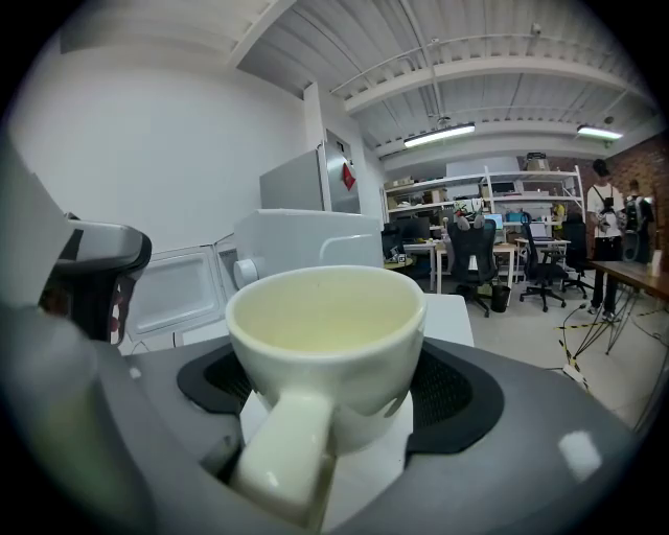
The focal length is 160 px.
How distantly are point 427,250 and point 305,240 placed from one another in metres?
2.530

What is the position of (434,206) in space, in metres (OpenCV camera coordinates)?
(1.748, -0.999, 2.404)

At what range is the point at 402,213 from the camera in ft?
9.480

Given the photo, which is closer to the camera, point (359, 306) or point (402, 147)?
point (359, 306)

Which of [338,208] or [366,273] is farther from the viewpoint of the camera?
[338,208]

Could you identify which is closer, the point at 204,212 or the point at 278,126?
the point at 204,212

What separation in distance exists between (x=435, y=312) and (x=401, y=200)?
3.009 meters

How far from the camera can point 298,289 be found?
88 millimetres

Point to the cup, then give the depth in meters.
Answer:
(324, 312), 0.093 meters

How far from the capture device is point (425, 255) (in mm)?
2290

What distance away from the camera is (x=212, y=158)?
28.72 inches

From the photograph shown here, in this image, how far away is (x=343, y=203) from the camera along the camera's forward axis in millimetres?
825

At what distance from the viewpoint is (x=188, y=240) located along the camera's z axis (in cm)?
67.4

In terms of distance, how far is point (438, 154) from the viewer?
2341 mm

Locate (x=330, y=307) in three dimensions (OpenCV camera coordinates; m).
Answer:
(-0.002, 0.027, 0.093)

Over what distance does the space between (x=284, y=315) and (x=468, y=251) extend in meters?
1.818

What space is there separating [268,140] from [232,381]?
1.501 meters

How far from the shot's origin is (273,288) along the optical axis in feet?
0.261
